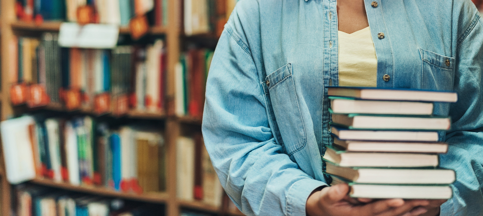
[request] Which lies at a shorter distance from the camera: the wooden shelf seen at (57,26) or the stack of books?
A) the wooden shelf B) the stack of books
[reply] B
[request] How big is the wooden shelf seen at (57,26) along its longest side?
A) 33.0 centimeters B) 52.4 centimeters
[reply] B
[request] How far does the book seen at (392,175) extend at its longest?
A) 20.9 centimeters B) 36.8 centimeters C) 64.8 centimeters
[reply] A
